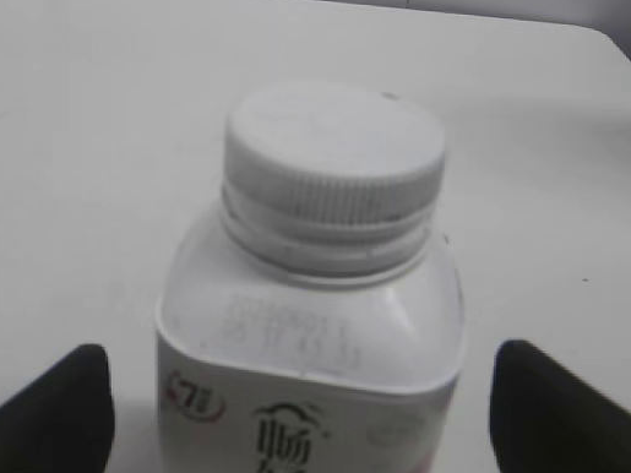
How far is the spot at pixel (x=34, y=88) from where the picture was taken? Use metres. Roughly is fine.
The camera is 0.40 m from the spot at pixel (x=34, y=88).
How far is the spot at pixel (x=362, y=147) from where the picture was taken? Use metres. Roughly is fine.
The camera is 0.10 m from the spot at pixel (x=362, y=147).
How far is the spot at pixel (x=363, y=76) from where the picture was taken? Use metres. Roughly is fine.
The camera is 0.46 m from the spot at pixel (x=363, y=76).
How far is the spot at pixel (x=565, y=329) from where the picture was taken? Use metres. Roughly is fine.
The camera is 0.25 m from the spot at pixel (x=565, y=329).
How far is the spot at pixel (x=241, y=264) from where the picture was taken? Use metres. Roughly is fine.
The camera is 0.10 m from the spot at pixel (x=241, y=264).
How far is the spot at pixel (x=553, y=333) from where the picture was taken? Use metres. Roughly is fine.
The camera is 0.25 m from the spot at pixel (x=553, y=333).
